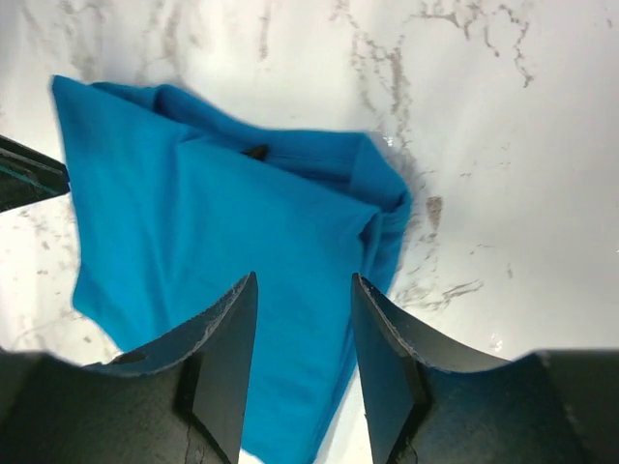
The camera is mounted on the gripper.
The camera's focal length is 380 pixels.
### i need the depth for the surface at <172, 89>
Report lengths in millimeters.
230 millimeters

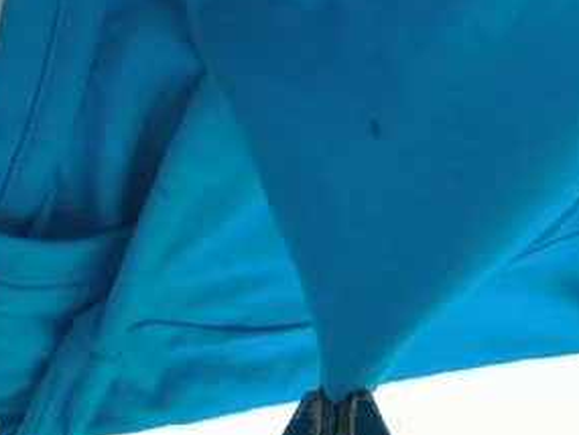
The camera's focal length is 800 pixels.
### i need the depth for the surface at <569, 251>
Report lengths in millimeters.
315 millimeters

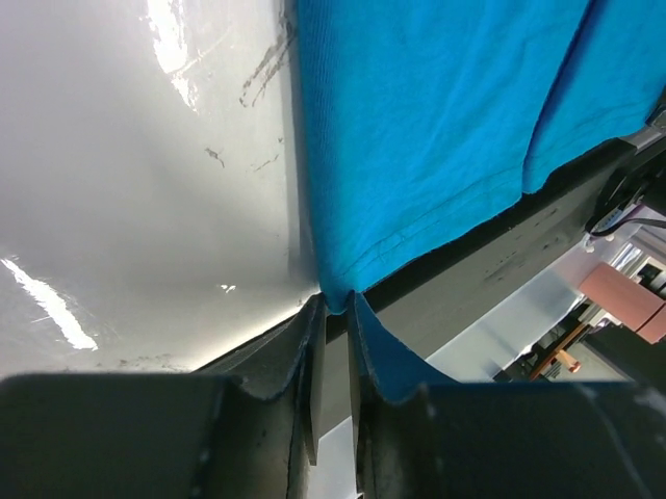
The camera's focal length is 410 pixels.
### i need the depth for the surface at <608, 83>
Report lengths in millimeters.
186 millimeters

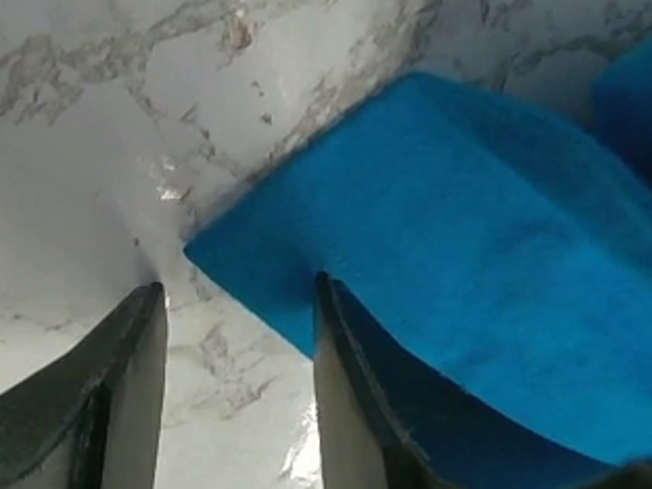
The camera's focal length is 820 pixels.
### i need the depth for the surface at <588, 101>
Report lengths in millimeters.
155 millimeters

